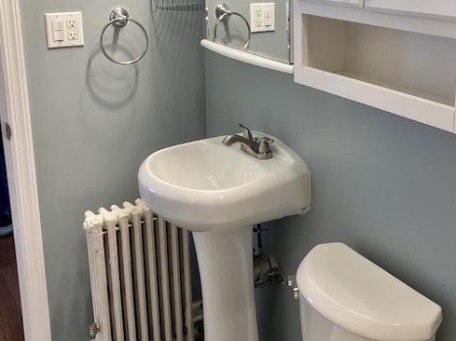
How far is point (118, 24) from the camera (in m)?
2.100
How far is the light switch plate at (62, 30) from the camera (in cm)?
201.2
